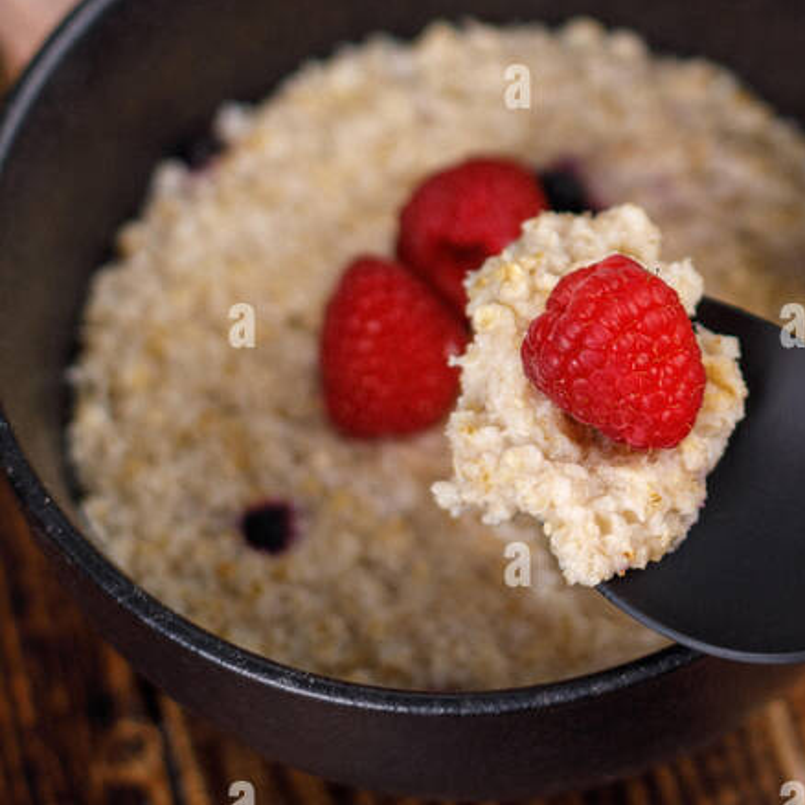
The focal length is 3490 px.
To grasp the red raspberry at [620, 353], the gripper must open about 0.022 meters.
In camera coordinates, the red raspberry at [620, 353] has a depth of 0.474 meters.
